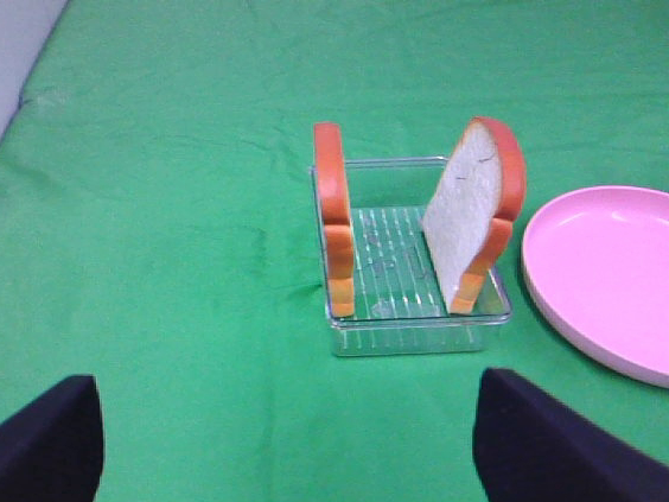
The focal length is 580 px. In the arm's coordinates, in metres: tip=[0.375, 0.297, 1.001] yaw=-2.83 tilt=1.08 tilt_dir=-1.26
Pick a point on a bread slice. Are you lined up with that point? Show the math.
Bread slice: at (475, 207)
Where the gripper would land, going straight down: below the picture
Error right in the picture ~ 0.144 m
Error up in the picture ~ 0.259 m
Picture right, in the arm's axes = (cos(yaw), sin(yaw)) = (cos(-2.83), sin(-2.83)) = (-0.952, -0.307)
Picture up, in the arm's axes = (-sin(yaw), cos(yaw)) = (0.307, -0.952)
Move = error right * picture right + error up * picture up = 0.144 * (-0.952, -0.307) + 0.259 * (0.307, -0.952) = (-0.058, -0.291) m
Target = tip + move = (0.375, 0.297) + (-0.058, -0.291) = (0.317, 0.006) m
Distance to move = sqrt((-0.058)**2 + (-0.291)**2) = 0.297 m
Lined up (within 0.02 m)? 0.297 >= 0.02, so no
